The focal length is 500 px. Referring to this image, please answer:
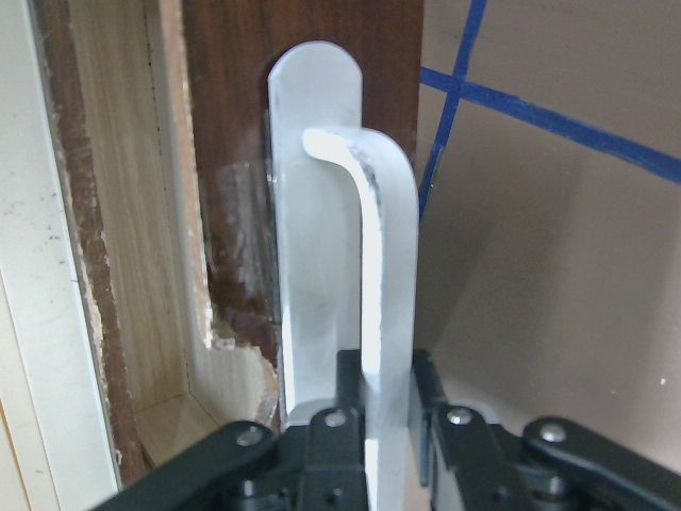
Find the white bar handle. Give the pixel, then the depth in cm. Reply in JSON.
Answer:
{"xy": [388, 267], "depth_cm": 12.5}

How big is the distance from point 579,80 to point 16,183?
252 mm

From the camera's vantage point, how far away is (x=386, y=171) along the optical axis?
11.9 cm

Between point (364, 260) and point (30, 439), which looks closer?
point (364, 260)

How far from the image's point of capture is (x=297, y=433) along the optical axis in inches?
4.28

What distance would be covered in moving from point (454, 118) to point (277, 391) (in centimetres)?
20.7

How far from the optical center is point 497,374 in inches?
12.54

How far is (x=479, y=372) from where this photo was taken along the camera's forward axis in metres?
0.329

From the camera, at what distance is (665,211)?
8.80 inches

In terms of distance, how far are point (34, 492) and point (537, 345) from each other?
0.272 metres

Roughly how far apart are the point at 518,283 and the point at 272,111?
0.689 feet

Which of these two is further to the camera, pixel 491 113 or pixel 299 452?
pixel 491 113

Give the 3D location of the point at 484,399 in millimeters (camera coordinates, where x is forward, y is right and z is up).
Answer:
(331, 91, -97)

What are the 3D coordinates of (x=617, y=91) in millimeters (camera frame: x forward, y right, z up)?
(227, 123, 75)

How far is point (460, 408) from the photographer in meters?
0.113

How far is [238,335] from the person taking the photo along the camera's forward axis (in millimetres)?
143

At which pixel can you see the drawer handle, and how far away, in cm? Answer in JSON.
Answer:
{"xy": [367, 267], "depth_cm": 12.7}

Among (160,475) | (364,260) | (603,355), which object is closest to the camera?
(160,475)

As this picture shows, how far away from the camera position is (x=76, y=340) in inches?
8.88
